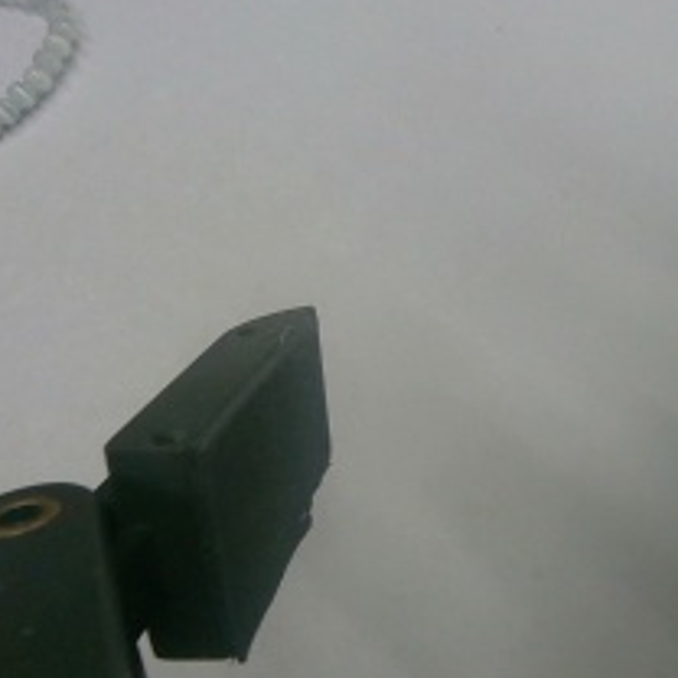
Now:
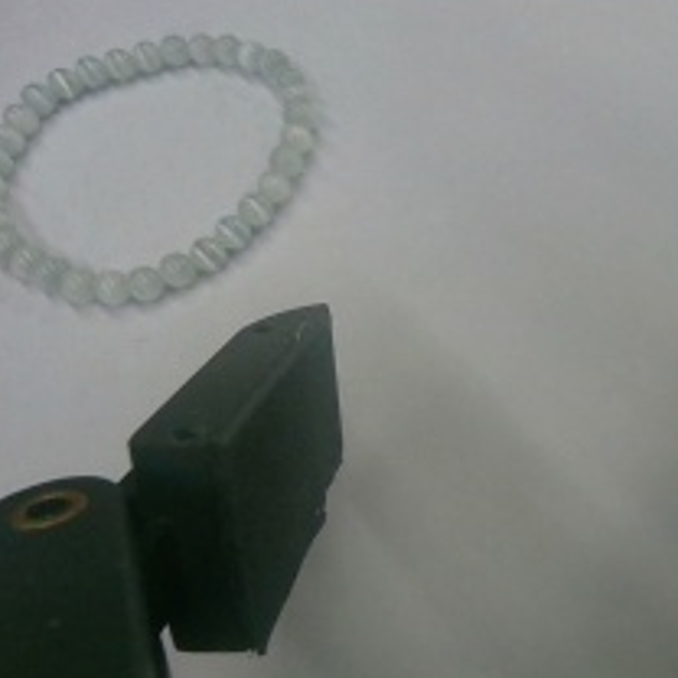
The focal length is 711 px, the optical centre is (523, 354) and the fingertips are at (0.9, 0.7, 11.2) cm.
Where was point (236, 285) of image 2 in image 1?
[11, 150]
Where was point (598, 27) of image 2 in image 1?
out of view
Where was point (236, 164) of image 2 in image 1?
[10, 68]
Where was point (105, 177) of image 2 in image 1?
out of view
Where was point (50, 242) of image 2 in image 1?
out of view
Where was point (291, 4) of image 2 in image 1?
out of view
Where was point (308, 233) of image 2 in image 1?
[69, 113]
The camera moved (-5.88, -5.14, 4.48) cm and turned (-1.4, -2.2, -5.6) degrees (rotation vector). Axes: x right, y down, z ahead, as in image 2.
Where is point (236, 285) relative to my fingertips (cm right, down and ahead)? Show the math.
Match in image 1: (11, 150)
Lens distortion: small
Without the rotation = (11, 150) rotated by (1.4, 2.2, 5.6) degrees = (70, 90)
Disparity in y = 90 - 285 = -195 px
Pixels from centre = 90 - 354 = -264 px
Depth = (focal length * move down - pixels from centre * move ahead) / disparity = (711 * (-5.14) - (-264) * 4.48) / (-195) = (-3654.54 - (-1182.72)) / (-195) = -2471.82 / (-195) = 12.7 cm
Right of the camera = (x - centre x) * depth / focal length = (236 - 523) * 12.7 / 711 = -5.1 cm
Down from the camera = (y - centre y) * depth / focal length = (285 - 354) * 12.7 / 711 = -1.2 cm
Offset = (right, down, depth) - fingertips = (-5.1, -1.2, 12.7) - (0.9, 0.7, 11.2) = (-6.0, -1.9, 1.5) cm
Between the fingers? no
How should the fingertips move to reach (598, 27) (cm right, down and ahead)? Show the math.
Match in image 1: out of view, so can't triangulate
Depth by eye ~ 14.9 cm
Right of the camera = (x - centre x) * depth / focal length = (598 - 523) * 14.9 / 711 = 1.6 cm
Down from the camera = (y - centre y) * depth / focal length = (27 - 354) * 14.9 / 711 = -6.9 cm
Offset = (right, down, depth) - fingertips = (1.6, -6.9, 14.9) - (0.9, 0.7, 11.2) = (0.7, -7.6, 3.7) cm
Between the fingers? no
